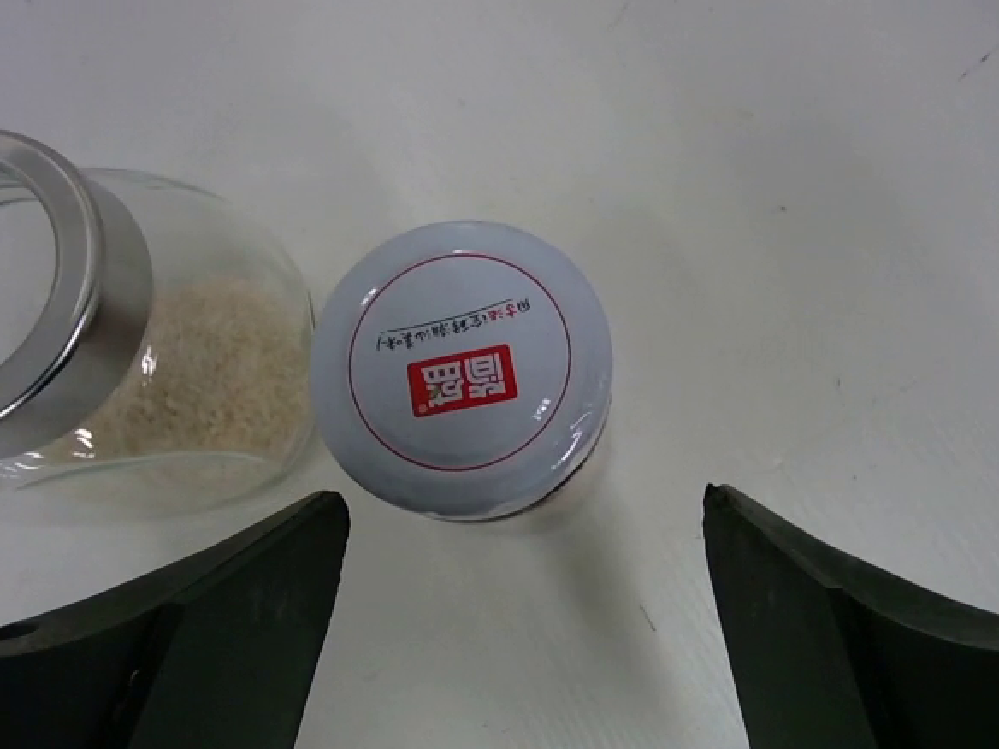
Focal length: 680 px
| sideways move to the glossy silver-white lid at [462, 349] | Left: 11 millimetres. |
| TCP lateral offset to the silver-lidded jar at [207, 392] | Left: 105 millimetres. |
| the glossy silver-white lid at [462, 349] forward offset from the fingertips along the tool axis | 14 millimetres. |
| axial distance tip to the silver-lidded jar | 66 millimetres. |
